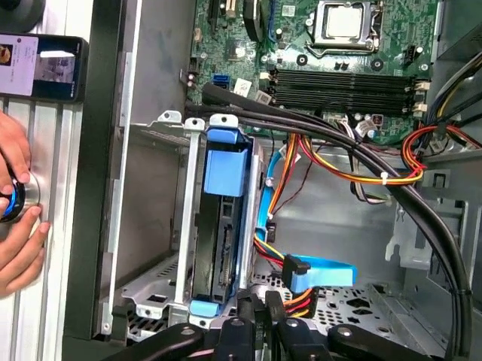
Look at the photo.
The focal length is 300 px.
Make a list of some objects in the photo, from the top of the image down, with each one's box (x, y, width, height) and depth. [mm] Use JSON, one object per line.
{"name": "green motherboard", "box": [188, 0, 250, 145], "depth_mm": 319}
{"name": "silver CPU socket", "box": [307, 0, 76, 58], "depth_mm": 299}
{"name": "smartphone", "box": [0, 33, 88, 70], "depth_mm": 358}
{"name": "blue plastic connector", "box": [212, 74, 18, 15], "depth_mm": 313}
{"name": "black cable bundle", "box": [188, 83, 284, 276], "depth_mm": 192}
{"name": "blue plastic connector", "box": [283, 255, 73, 38], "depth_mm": 141}

